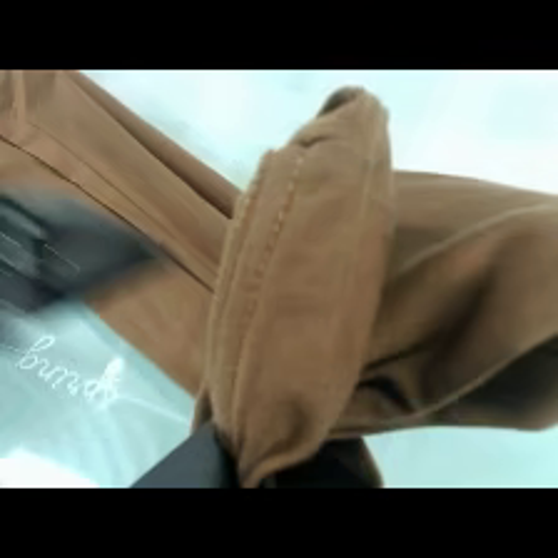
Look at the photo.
Note to self: check how much farther point (183, 95) is from the camera than point (447, 98). In cm, please.
Answer: 5.6 cm
For this image, is point (419, 449) less than 30 cm away from the camera?
Answer: no
Looking at this photo, what's the depth of point (509, 469) in cm?
Answer: 37.8 cm
Would point (457, 457) be more than 30 cm from the camera in this shot?
Answer: yes
What is the distance between point (509, 469) and point (484, 158), measured point to point in cm?
Answer: 20.4 cm
distance camera point (402, 103)
In cm, please.
Answer: 38.1 cm
Estimate how far from the lens point (484, 158) is. In cm, please.
Answer: 36.9 cm
